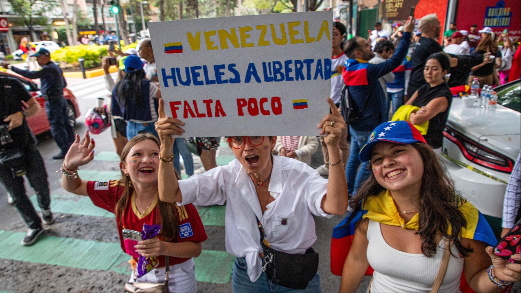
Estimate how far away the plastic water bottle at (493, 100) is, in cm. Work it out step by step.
Edge pixels: (494, 91), (491, 110)
Physical size ≈ 22.9 cm
Apparent size = √((494 - 491)² + (110 - 91)²) = 19 px
Focal length ≈ 340 px
Depth = focal length · physical size / apparent size = 340 · 22.9 / 19 = 409.8 cm
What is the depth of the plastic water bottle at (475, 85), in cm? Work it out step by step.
Edge pixels: (475, 77), (475, 95)
Physical size ≈ 23.8 cm
Apparent size = 95 - 77 = 18 px
Depth = focal length · physical size / apparent size = 340 · 23.8 / 18 = 449.6 cm
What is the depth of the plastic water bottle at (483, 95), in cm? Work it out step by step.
Edge pixels: (485, 84), (481, 107)
Physical size ≈ 28.8 cm
Apparent size = √((485 - 481)² + (107 - 84)²) = 23 px
Depth = focal length · physical size / apparent size = 340 · 28.8 / 23 = 425.7 cm
